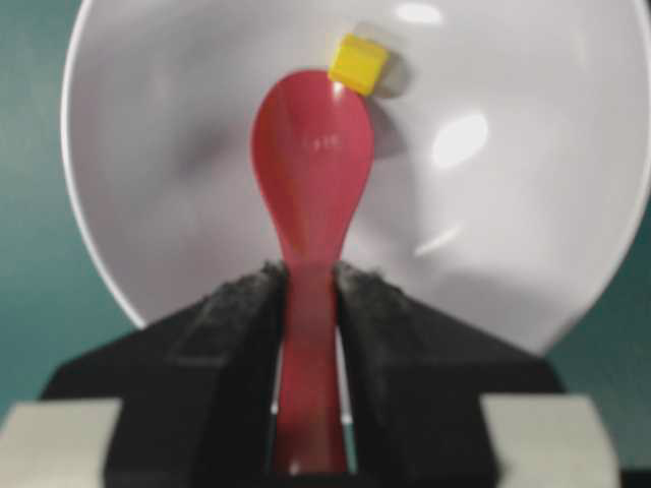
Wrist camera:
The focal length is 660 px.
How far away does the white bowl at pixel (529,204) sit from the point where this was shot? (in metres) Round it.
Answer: 0.19 metres
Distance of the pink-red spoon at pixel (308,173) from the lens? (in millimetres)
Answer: 183 millimetres
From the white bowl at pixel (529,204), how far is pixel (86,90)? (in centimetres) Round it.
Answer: 13 centimetres
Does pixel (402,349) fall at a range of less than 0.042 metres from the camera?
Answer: no
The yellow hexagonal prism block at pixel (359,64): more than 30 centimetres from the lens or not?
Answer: no
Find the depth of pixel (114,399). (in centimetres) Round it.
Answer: 7 centimetres
